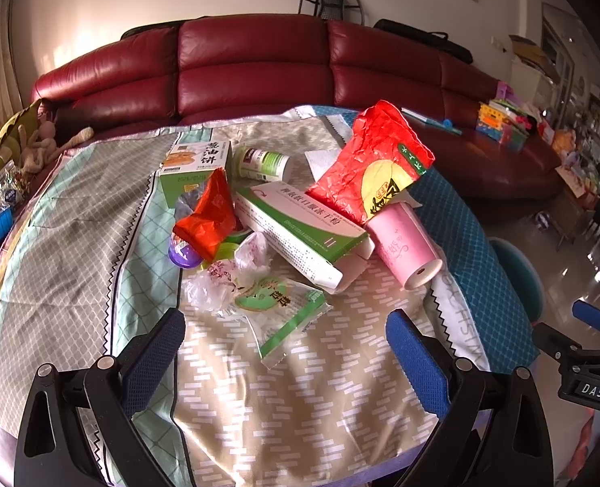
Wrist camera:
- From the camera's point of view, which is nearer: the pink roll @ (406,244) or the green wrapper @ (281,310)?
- The green wrapper
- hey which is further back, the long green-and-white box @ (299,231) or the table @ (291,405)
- The long green-and-white box
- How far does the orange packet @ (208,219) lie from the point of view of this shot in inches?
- 9.3 inches
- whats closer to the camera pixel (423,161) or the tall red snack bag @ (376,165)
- Pixel (423,161)
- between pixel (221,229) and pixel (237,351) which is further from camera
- Pixel (221,229)
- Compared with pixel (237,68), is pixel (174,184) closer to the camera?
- Yes
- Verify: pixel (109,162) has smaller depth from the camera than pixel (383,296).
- No
